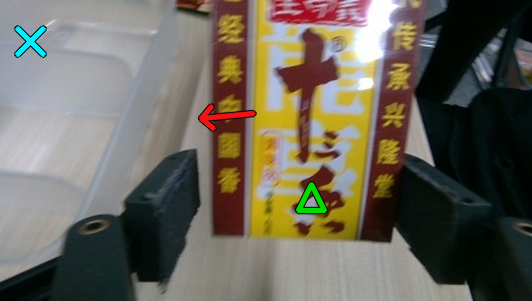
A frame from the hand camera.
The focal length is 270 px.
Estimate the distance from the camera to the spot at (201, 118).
8.8 in
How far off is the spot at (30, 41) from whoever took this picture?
9.8 in
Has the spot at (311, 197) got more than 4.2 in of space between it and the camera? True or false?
false
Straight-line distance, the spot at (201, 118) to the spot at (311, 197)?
6.3 in
